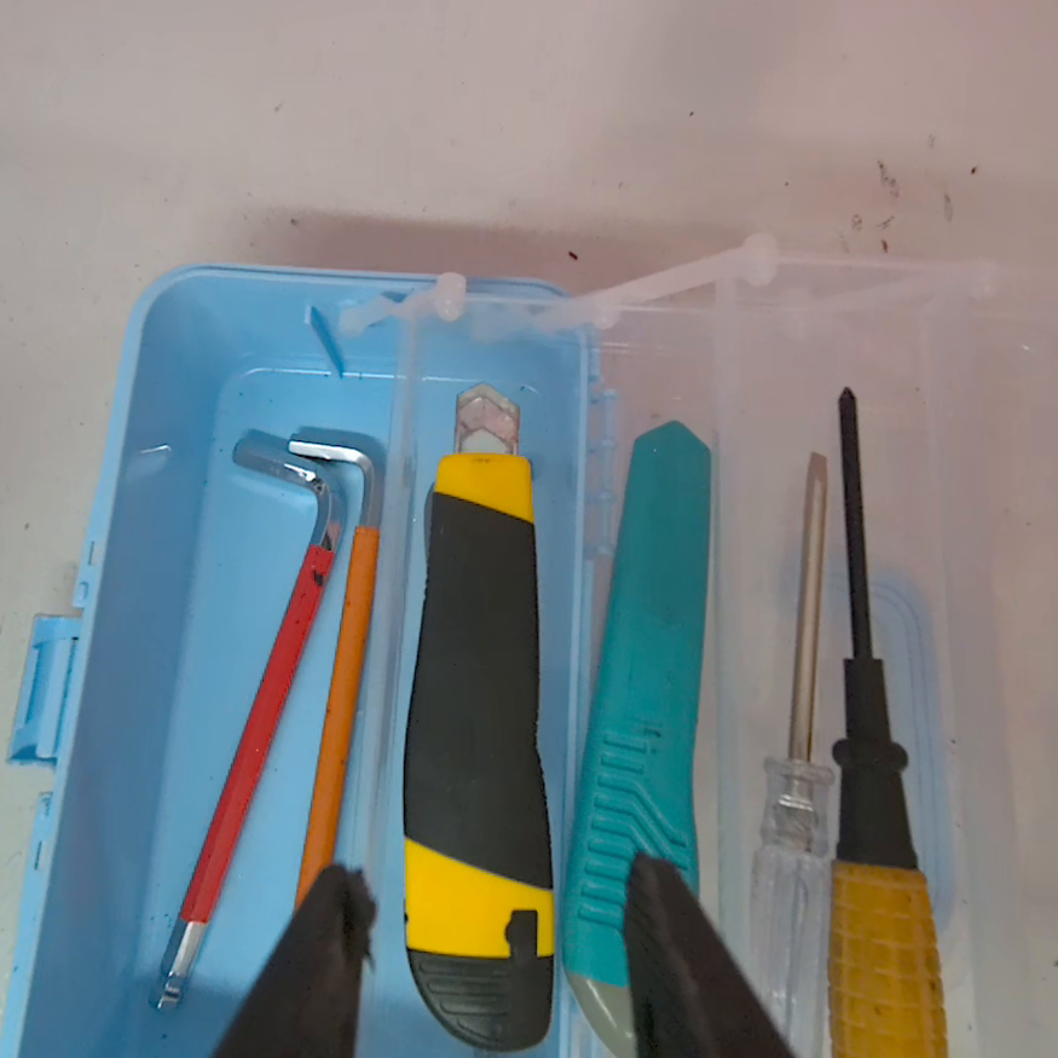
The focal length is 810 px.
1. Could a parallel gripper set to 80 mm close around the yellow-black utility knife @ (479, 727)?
yes
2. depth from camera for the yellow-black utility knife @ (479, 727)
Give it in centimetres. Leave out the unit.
21.6
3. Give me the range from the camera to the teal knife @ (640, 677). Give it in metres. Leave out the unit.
0.222
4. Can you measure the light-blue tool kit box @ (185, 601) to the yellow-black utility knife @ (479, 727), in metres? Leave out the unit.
0.150
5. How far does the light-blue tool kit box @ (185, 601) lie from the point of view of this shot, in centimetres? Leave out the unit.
31.3
